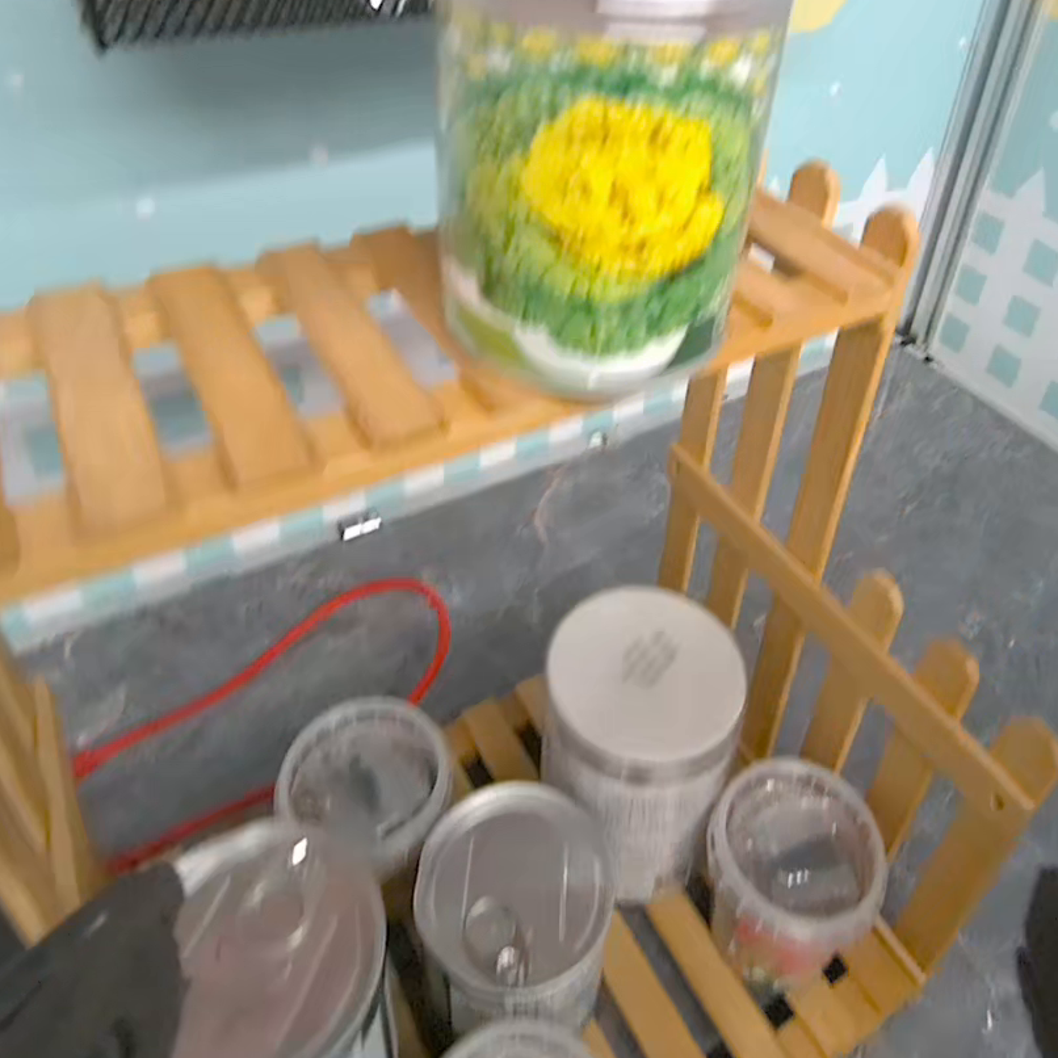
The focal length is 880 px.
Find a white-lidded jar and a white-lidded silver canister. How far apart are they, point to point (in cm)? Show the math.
White-lidded jar: pixel (794, 843), depth ≈ 35.1 cm
White-lidded silver canister: pixel (645, 668), depth ≈ 36.1 cm
Offset across the image ≈ 8.6 cm
Depth offset = 36.1 - 35.1 = 1.0 cm
Distance = √(offset across the image² + depth offset²) = √(8.6² + 1.0²) = 8.7 cm
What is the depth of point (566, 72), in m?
0.18
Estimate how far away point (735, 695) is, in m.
0.35
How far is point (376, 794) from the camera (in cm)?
35.2
